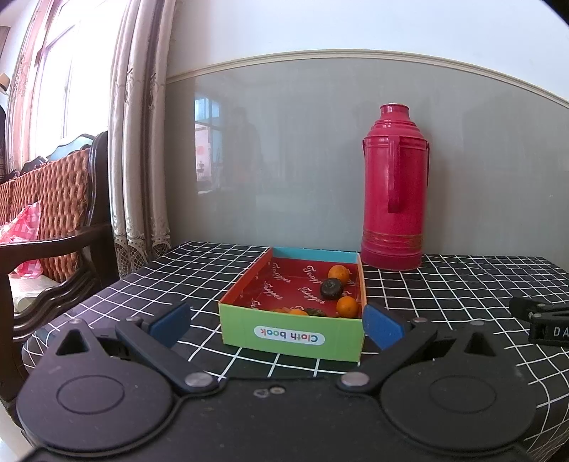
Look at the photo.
### Say which is more distant from the camera: pixel (456, 145) or pixel (96, 161).
pixel (96, 161)

### Give the range difference of pixel (171, 262) relative to pixel (150, 277). (Unit: metres)
0.093 m

### What's the depth to pixel (235, 57) in metres?
0.674 m

### 0.21 m: is pixel (221, 286) farther than that from the camera?
yes

### If I'm looking through this camera, how far away is pixel (344, 172) in metres?
0.670 m

